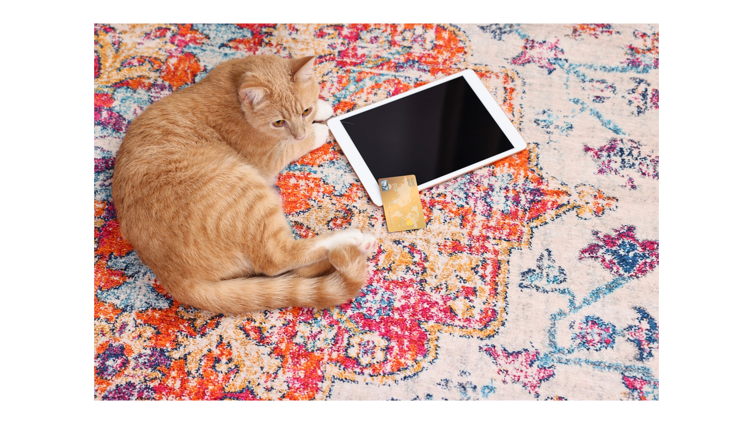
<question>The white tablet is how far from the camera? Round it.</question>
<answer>73 centimeters</answer>
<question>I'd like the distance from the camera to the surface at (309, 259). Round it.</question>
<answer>65 centimeters</answer>
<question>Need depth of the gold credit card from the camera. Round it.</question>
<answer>71 centimeters</answer>
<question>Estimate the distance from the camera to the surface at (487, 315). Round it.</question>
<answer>66 centimeters</answer>
